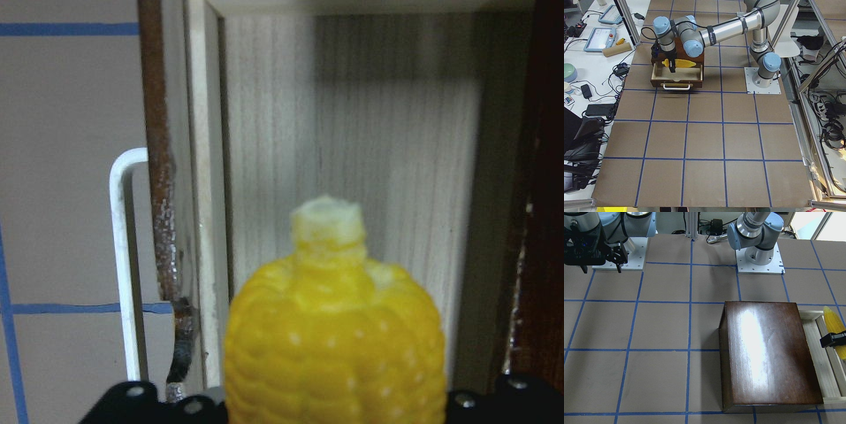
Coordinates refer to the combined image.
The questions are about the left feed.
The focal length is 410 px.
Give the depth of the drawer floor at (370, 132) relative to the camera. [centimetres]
22.8cm
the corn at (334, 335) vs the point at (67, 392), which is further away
the point at (67, 392)
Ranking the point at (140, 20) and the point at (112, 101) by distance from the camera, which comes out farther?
the point at (112, 101)
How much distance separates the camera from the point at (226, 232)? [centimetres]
23.3cm
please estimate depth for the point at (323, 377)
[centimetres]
9.4cm
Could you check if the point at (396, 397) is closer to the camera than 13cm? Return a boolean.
true
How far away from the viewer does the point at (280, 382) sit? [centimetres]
9.6cm
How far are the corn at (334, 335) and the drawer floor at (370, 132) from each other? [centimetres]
15.4cm
